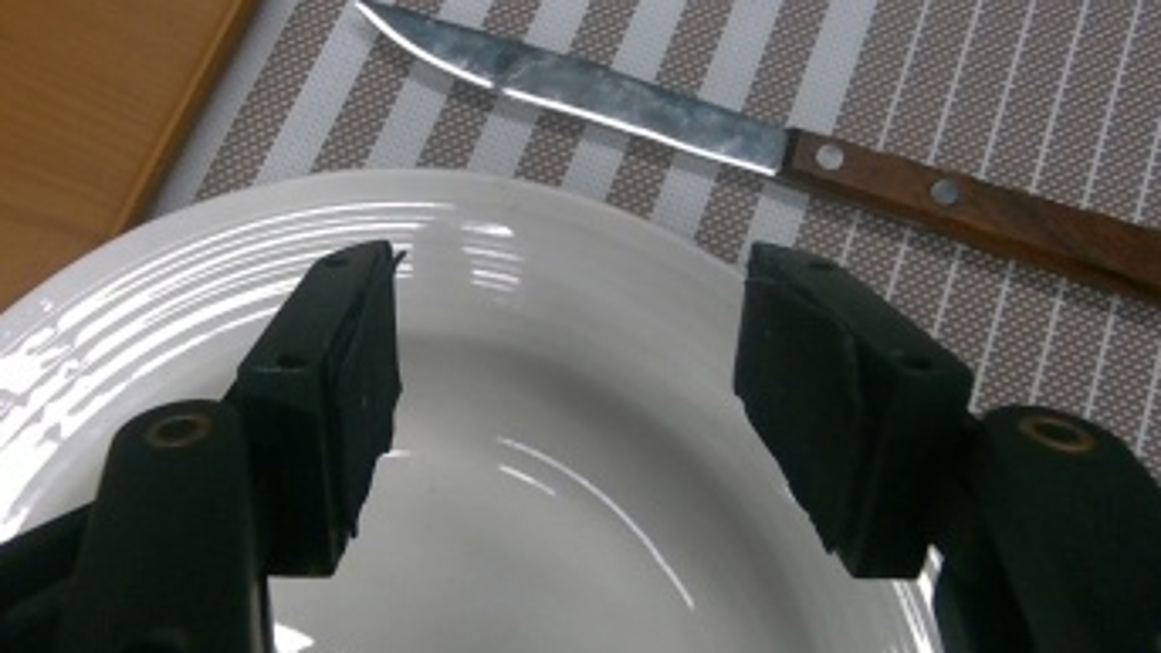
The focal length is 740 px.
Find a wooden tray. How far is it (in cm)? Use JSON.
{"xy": [25, 5], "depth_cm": 17.9}
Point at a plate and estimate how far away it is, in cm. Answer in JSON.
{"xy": [583, 549], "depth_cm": 15.1}
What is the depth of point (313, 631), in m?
0.148
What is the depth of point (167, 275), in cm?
13.6
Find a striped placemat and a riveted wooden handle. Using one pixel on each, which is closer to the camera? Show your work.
Striped placemat: pixel (962, 18), depth: about 18.6 cm
Riveted wooden handle: pixel (1132, 258), depth: about 16.4 cm
Depths: 16.4 < 18.6
Answer: riveted wooden handle
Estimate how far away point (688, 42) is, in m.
0.183
